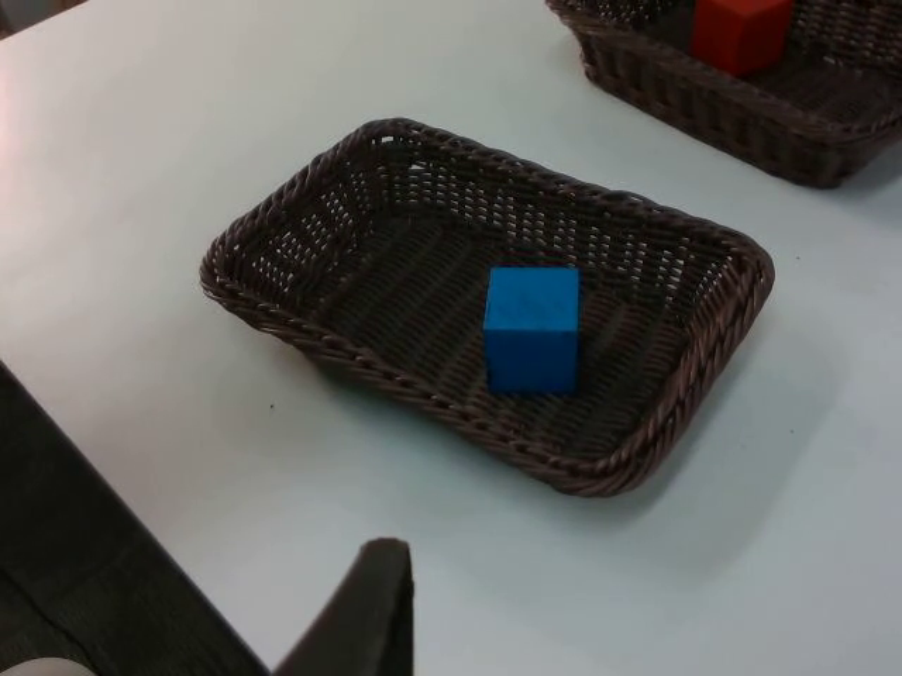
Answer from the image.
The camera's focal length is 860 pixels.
[request] is the blue cube located at column 532, row 328 over 30 mm wide
True or false?
[reply] True.
[request] Could you tell me how long the blue cube located at column 532, row 328 is in the real world? I need it in mm.
[reply] 69
[request] From where this photo was taken, how far away is the blue cube located at column 532, row 328? I need it in mm.
[reply] 443
